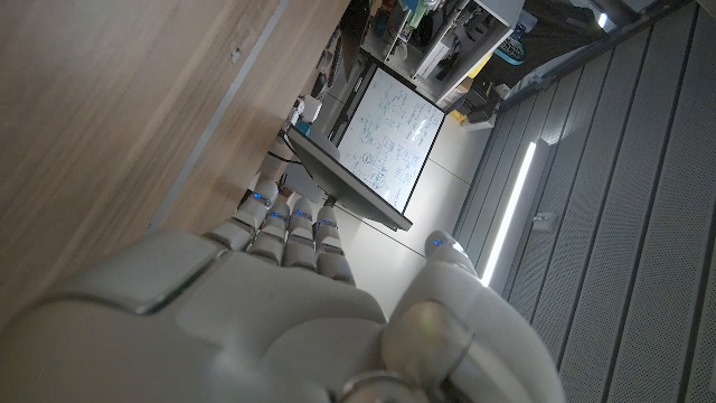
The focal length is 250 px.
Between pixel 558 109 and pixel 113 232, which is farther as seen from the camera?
pixel 558 109

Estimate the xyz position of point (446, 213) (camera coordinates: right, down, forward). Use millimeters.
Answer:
(897, 50, 2369)

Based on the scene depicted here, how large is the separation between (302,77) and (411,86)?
5.054ft

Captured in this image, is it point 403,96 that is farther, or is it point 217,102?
point 403,96

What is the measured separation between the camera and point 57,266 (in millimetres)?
176

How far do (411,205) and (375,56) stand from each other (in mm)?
1181

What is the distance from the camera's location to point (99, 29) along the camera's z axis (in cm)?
13.3

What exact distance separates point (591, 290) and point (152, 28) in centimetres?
173.3

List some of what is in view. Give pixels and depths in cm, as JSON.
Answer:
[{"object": "monitor", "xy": [375, 133], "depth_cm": 179.6}]

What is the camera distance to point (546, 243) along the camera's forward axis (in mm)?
1483

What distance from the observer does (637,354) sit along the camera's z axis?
0.995m

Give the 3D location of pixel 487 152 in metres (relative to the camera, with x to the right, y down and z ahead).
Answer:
(1.196, -0.452, 2.212)

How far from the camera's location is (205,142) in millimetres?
281

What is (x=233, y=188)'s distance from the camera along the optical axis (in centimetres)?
43.5

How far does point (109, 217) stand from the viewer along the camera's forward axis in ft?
0.652

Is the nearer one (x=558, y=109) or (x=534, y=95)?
(x=558, y=109)

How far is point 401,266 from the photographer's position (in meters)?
2.340

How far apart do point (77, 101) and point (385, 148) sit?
5.776 ft
